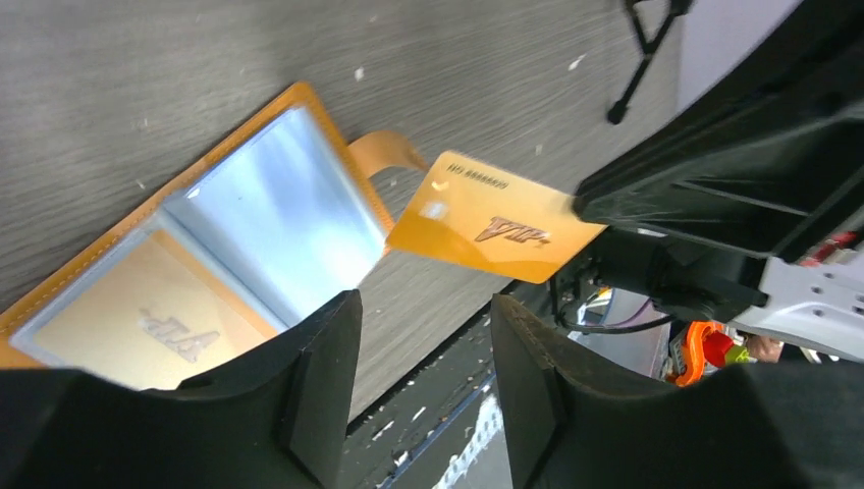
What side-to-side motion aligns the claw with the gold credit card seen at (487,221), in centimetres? 2.5 centimetres right
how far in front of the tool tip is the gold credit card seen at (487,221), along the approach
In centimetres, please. about 3.9 centimetres
